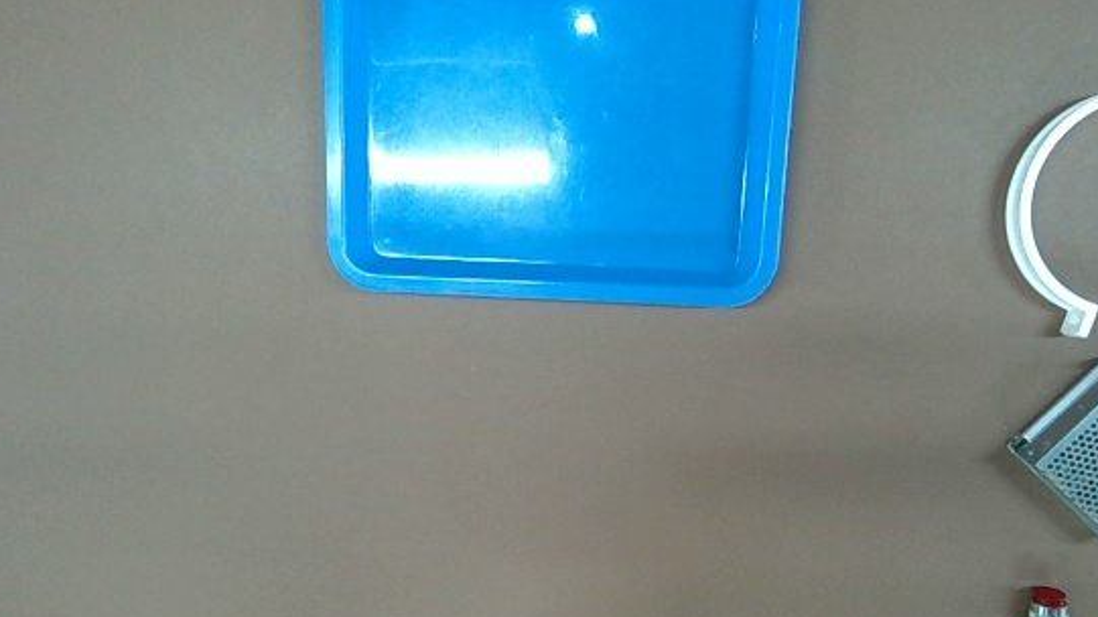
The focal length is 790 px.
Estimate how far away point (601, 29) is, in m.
0.571
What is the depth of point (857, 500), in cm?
63.5
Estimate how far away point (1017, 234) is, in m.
0.571
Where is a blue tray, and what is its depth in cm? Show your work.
Pixel: (559, 88)
Opposite edges: (327, 100), (790, 112)
Apparent size = √((790 - 327)² + (112 - 100)²) = 463 px
Physical size ≈ 33.3 cm
Distance from the camera = focal length × physical size / apparent size = 790 × 33.3 / 463 = 56.8 cm
